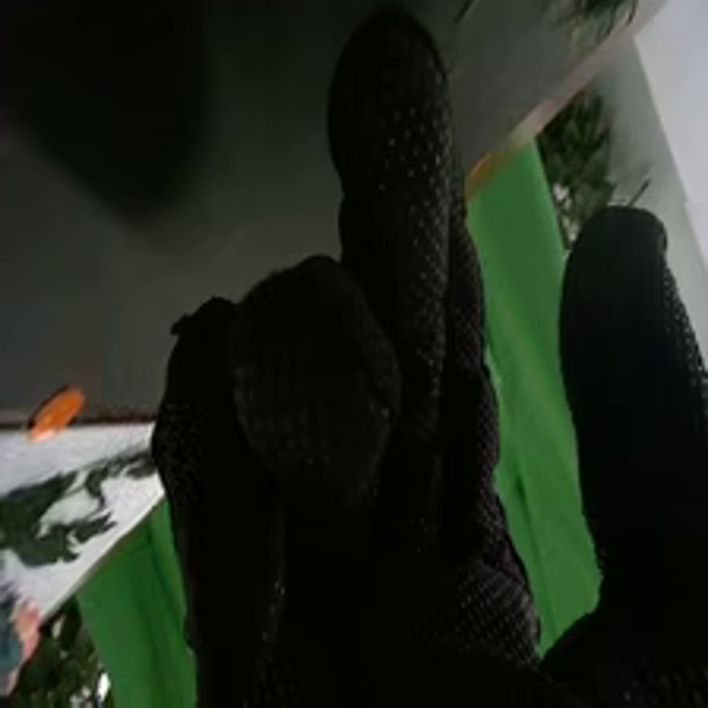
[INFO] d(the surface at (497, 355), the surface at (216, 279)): 134.4 cm
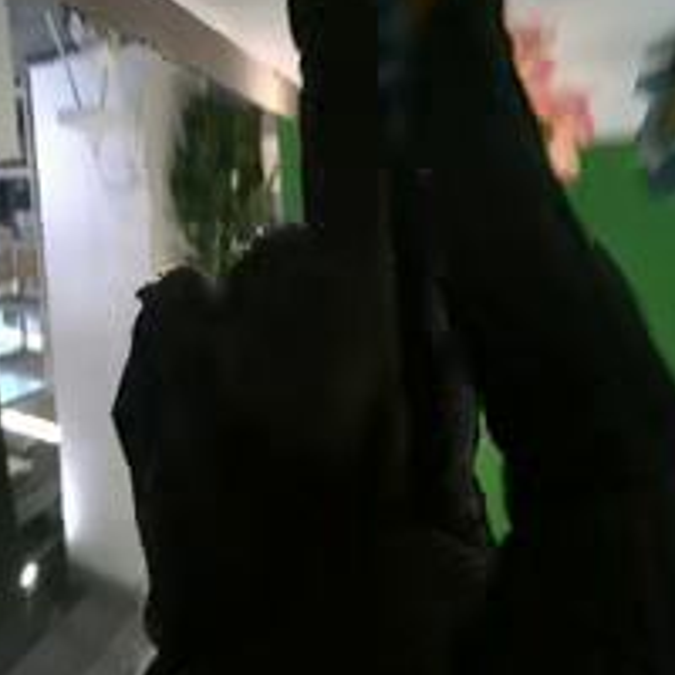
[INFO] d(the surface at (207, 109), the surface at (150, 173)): 46.9 cm
